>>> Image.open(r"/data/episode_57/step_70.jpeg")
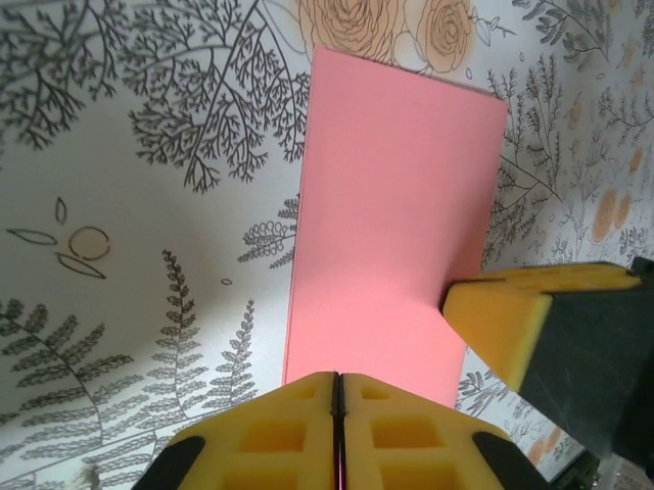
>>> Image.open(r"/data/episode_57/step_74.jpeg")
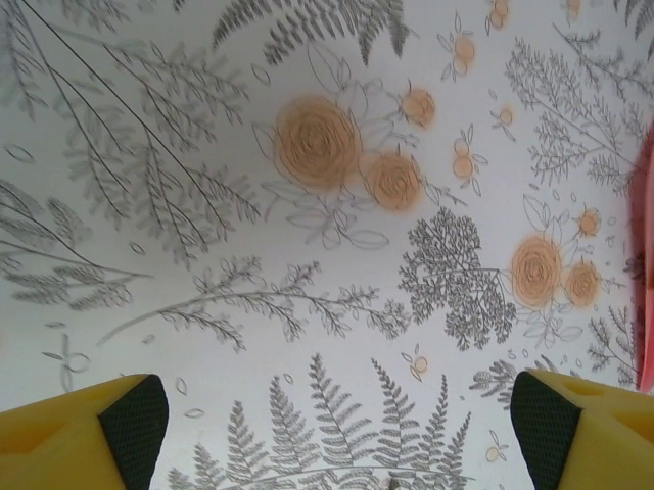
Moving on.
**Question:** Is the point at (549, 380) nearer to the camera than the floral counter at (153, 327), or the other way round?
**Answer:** the point at (549, 380)

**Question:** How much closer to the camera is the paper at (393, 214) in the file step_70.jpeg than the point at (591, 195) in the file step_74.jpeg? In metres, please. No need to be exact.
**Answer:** 0.11 metres

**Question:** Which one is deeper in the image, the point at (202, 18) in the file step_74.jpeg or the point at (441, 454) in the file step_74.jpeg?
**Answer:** the point at (441, 454) in the file step_74.jpeg

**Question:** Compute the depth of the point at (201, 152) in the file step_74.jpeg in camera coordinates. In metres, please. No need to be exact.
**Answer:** 0.15 metres

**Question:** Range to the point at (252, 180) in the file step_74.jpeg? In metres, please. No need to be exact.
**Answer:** 0.16 metres

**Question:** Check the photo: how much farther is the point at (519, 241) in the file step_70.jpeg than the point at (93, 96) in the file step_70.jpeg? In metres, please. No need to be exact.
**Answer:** 0.13 metres

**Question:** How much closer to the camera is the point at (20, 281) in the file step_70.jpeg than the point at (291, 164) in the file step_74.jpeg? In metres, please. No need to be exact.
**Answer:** 0.09 metres

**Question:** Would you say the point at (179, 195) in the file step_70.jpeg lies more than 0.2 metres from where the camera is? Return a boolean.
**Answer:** false

